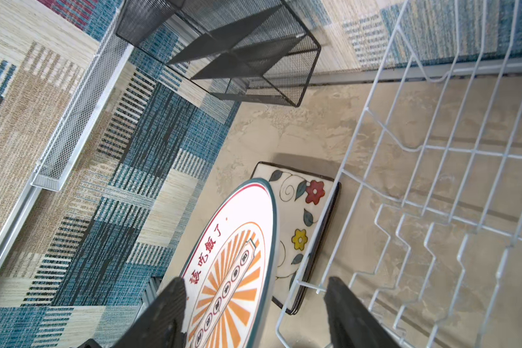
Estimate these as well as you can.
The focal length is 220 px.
[request] From this vantage point, how far off is the top round plate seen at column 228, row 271 (cm)? Tell me briefly.
[reply] Roughly 18.8 centimetres.
[request] my fingertips and the dish rack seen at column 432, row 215, less than 10 centimetres apart? Write 1 for yes and 0 for no.
[reply] 0
[request] how much to nudge the hand left or right for the top round plate
Use cm. Tell me briefly.
[reply] 2.5 centimetres to the left, roughly.
